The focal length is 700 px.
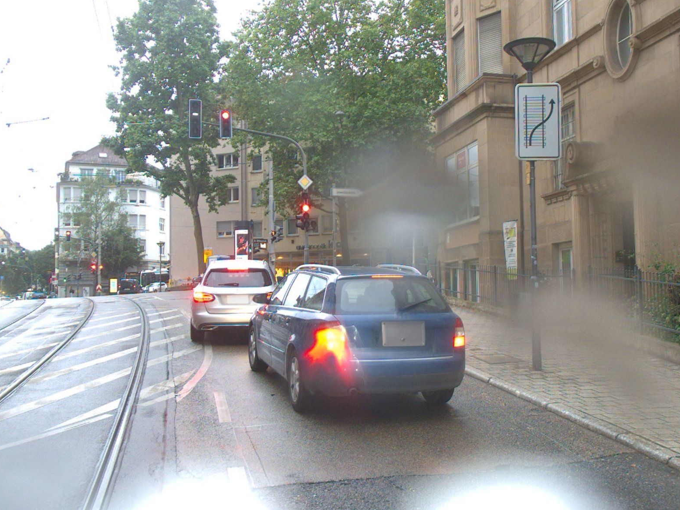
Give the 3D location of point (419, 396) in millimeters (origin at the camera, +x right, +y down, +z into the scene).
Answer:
(874, 1481, 7725)

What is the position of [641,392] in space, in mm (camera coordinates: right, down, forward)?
(3344, 1459, 7807)

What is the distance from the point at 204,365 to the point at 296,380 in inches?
129

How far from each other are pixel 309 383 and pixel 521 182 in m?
13.9

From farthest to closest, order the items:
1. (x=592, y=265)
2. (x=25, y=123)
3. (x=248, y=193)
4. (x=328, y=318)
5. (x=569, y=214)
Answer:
(x=248, y=193) > (x=25, y=123) > (x=569, y=214) > (x=592, y=265) > (x=328, y=318)

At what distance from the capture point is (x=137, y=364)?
33.7ft

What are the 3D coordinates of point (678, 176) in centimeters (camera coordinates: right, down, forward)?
(643, -142, 1331)

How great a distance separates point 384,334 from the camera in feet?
21.9

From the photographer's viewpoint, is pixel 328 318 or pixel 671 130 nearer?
pixel 328 318

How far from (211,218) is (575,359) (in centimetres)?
5772

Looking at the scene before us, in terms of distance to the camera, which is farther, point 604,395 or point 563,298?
point 563,298

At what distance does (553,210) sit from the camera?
1792 cm

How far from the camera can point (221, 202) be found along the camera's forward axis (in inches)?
2576

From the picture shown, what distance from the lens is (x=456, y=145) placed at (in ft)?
70.8

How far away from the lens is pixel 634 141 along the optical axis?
13.6m

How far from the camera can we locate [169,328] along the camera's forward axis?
614 inches

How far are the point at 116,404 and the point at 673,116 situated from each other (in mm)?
11359

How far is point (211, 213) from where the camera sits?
215 ft

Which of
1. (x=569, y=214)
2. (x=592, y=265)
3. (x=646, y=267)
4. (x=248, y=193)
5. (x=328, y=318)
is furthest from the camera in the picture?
(x=248, y=193)

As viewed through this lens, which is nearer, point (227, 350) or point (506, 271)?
point (227, 350)

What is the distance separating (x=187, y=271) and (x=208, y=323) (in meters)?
55.1

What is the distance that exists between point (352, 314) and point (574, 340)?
683cm

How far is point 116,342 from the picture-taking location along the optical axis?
13.1 meters
